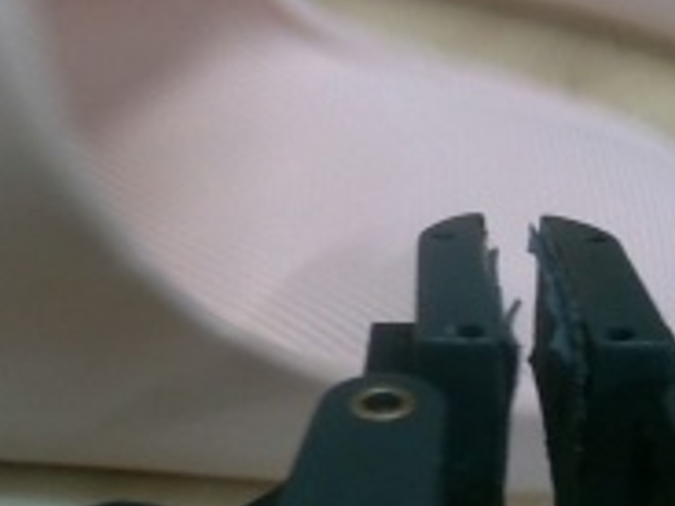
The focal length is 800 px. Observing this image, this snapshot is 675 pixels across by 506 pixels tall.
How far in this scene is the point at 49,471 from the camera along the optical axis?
0.129m

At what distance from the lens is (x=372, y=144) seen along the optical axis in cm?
19.5

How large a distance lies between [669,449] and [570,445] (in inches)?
0.59

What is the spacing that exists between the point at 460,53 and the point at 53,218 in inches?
6.25

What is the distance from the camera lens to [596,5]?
0.760 feet

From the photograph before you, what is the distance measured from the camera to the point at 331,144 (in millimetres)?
193

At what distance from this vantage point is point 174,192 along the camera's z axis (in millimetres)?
176

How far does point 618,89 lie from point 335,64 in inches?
3.39

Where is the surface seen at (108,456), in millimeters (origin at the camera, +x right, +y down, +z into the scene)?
(-33, 30, 119)

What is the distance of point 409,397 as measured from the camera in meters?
0.075

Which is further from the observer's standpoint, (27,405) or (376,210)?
(376,210)

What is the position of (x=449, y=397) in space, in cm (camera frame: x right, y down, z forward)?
(1.1, 1.5, 8.0)

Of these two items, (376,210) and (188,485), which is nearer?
(188,485)

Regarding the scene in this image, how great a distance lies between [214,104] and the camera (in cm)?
19.5

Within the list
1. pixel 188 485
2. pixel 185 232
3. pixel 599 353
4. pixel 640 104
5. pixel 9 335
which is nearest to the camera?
pixel 599 353

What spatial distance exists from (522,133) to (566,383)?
0.443ft

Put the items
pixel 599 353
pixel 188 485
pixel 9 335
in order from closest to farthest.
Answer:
1. pixel 599 353
2. pixel 9 335
3. pixel 188 485

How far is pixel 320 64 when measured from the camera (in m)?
0.211

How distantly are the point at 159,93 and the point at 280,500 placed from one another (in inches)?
5.73

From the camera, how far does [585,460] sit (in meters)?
0.077

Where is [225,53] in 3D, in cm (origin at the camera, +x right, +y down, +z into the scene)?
(-2.6, -4.9, 20.4)
